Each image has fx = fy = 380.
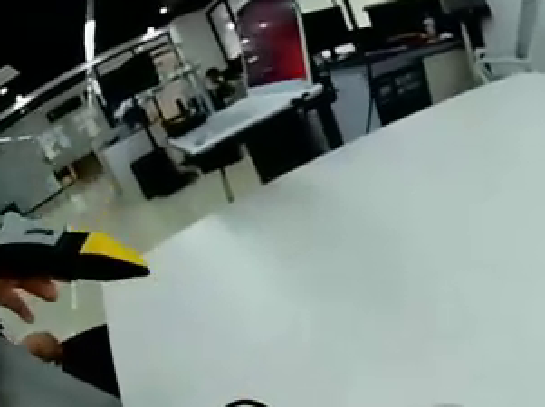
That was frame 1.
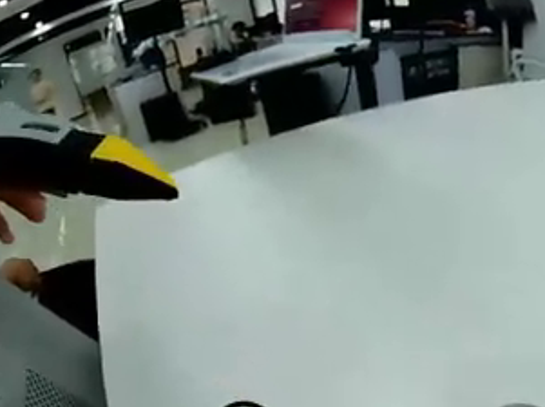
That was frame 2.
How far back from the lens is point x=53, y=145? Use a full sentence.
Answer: The distance from the camera to point x=53, y=145 is 17 cm.
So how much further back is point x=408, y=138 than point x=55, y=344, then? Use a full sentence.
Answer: Compared with point x=55, y=344, point x=408, y=138 is farther from the lens by 26 cm.
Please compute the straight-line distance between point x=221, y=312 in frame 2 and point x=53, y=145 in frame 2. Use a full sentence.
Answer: distance from point x=221, y=312 in frame 2 to point x=53, y=145 in frame 2 is roughly 15 cm
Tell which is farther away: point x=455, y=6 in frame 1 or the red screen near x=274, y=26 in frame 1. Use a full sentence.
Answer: Checking point x=455, y=6 in frame 1 against the red screen near x=274, y=26 in frame 1, the farther from the camera turns out to be point x=455, y=6 in frame 1.
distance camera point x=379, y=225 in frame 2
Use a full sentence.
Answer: Judging by eye, point x=379, y=225 in frame 2 is 31 cm from the camera.
